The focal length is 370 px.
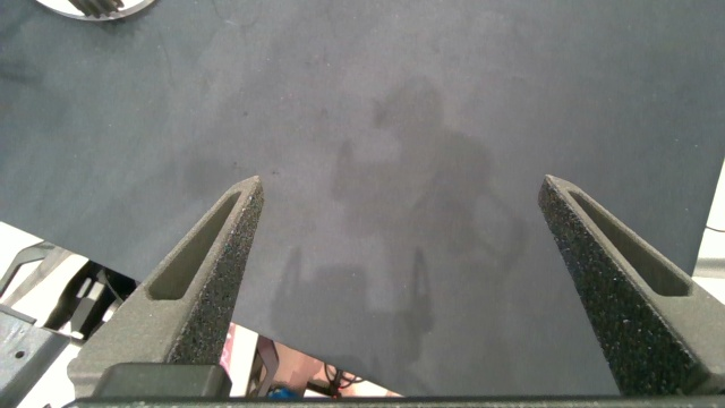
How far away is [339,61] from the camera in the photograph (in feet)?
1.072

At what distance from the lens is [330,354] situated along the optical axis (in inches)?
11.73

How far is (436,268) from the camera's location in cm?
31.3

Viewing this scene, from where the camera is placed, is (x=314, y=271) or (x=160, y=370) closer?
(x=160, y=370)

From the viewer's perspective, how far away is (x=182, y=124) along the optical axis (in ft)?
1.013

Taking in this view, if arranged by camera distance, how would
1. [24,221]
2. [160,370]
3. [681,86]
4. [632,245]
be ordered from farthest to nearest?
[681,86] > [24,221] > [632,245] > [160,370]

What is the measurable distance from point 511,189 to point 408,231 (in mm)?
101

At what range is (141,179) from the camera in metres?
0.301

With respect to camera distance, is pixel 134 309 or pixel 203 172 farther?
pixel 203 172

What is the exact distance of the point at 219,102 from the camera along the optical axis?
1.027 feet

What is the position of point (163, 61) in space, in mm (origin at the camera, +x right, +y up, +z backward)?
(-175, 123, -313)

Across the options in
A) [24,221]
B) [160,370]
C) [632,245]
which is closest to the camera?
[160,370]

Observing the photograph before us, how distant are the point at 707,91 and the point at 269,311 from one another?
458 millimetres

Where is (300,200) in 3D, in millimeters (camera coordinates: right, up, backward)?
(-56, 4, -310)

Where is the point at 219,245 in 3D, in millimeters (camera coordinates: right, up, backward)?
(-38, -10, -93)

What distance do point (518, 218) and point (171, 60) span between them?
331mm

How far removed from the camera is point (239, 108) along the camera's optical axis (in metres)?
0.314

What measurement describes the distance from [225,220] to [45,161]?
297 millimetres

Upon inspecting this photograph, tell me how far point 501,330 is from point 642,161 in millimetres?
207

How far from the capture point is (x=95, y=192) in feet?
0.974

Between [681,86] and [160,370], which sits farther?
[681,86]

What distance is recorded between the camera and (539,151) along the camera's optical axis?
1.093 feet

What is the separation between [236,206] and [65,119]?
11.60 inches
